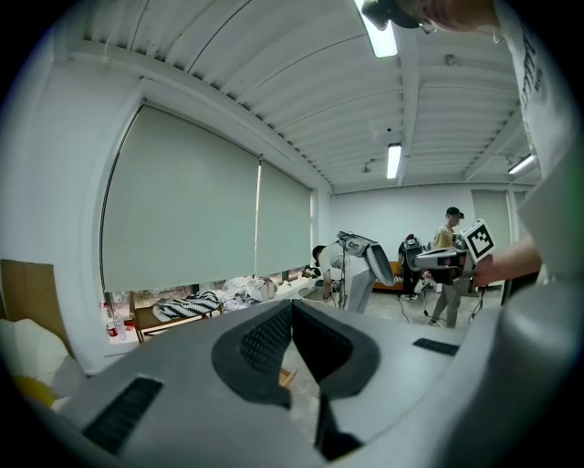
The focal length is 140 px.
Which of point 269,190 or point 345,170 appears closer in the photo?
point 269,190

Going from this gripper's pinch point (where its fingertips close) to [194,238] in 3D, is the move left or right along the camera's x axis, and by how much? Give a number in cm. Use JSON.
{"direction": "left", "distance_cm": 99.5}

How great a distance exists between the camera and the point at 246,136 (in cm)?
159.6

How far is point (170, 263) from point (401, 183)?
458.2cm

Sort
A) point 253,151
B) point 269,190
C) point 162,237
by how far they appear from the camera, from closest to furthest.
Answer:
point 162,237, point 253,151, point 269,190

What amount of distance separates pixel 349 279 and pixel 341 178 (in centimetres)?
290.8

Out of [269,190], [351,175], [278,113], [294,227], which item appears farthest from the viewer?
[351,175]

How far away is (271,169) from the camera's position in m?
2.189

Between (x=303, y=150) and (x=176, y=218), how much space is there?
2.268 metres

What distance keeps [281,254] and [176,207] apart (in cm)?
171.2

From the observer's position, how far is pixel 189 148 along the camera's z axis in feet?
3.733

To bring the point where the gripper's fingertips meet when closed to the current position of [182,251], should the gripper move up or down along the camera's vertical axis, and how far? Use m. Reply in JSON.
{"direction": "down", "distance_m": 0.121}

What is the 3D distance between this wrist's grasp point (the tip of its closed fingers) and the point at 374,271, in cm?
129.4

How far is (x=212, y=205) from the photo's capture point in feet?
4.624

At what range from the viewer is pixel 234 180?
164.3 centimetres

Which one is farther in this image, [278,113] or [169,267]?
[278,113]

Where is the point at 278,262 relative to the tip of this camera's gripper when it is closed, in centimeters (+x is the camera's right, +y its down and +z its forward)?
(-21.6, 44.2, 222.7)

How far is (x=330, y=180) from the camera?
11.472ft

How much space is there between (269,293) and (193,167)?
1.830 metres

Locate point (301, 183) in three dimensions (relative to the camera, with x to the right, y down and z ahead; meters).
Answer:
(0.239, -1.138, 2.981)

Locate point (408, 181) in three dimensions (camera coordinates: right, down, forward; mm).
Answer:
(2923, -1310, 2705)

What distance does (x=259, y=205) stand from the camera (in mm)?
1992

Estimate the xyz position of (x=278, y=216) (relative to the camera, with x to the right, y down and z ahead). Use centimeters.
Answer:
(-20.8, -30.6, 234.9)

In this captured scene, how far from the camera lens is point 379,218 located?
3230 millimetres

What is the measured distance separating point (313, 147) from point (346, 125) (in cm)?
71.4

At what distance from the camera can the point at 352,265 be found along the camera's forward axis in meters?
1.256
